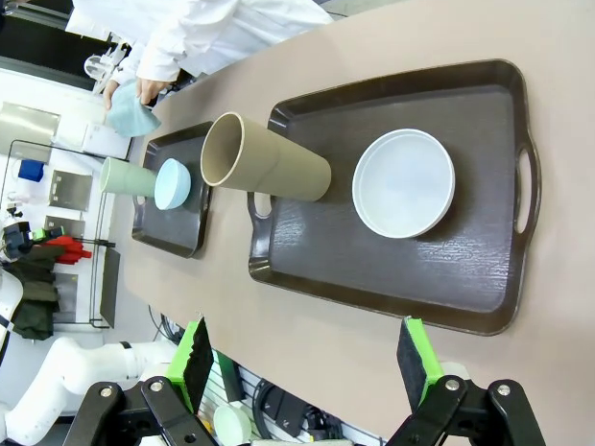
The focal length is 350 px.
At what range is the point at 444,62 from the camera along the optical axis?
1.263 feet

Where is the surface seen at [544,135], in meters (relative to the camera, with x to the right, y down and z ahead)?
(0.255, -0.091, 0.290)

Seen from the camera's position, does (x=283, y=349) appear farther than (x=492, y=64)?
Yes

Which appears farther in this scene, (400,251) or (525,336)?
(400,251)

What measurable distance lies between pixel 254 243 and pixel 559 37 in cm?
55.2

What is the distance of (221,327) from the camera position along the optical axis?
2.349 feet

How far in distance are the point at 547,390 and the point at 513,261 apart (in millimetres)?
141

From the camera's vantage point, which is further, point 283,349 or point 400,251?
point 283,349

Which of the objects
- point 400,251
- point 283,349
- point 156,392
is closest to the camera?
point 156,392

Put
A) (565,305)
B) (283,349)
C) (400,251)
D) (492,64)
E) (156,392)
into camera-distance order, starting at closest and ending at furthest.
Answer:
(156,392)
(565,305)
(492,64)
(400,251)
(283,349)

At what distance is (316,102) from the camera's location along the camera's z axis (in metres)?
0.53

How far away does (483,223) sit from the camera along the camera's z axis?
0.34 meters

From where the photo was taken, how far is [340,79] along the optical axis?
0.53 m

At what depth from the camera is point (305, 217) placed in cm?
55.7

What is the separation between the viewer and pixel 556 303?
0.879 feet

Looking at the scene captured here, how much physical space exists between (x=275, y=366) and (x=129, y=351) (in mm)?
412

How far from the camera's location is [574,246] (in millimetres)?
261

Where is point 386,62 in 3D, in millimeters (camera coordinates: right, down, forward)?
(128, -230, 457)

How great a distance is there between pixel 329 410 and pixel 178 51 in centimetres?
71.1

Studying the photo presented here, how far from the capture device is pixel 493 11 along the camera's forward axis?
1.075 ft

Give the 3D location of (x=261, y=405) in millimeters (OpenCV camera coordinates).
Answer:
(-70, 365, 635)

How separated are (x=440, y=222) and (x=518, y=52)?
0.736 ft

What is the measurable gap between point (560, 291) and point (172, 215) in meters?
0.81
